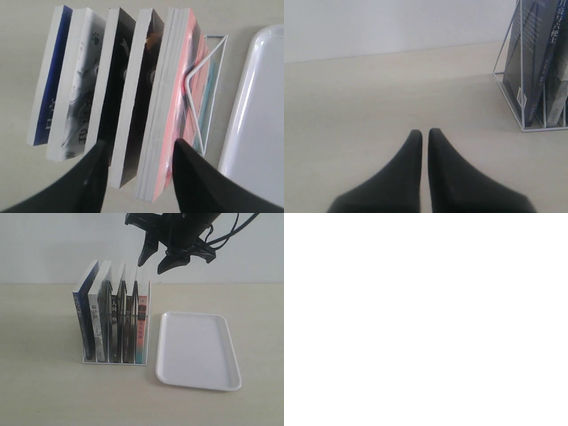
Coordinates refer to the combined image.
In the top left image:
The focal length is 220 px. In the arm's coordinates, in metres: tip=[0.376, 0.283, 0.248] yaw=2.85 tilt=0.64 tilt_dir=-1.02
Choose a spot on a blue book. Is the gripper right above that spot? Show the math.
Blue book: at (48, 84)
Where the gripper would land: (169, 144)
Gap right in the picture ≈ -0.130 m
Gap up in the picture ≈ 0.049 m
Picture right, in the arm's axes = (cos(yaw), sin(yaw)) = (cos(2.85), sin(2.85)) = (-0.958, 0.287)
Picture up, in the arm's axes = (-sin(yaw), cos(yaw)) = (-0.287, -0.958)
Move = gap right · picture right + gap up · picture up = -0.130 · (-0.958, 0.287) + 0.049 · (-0.287, -0.958) = (0.110, -0.084) m
New position = tip + move = (0.376, 0.283) + (0.110, -0.084) = (0.486, 0.199) m
Distance to move = √(0.110² + (-0.084)²) = 0.138 m
Lined up (within 0.02 m)? 0.138 ≥ 0.02, so no
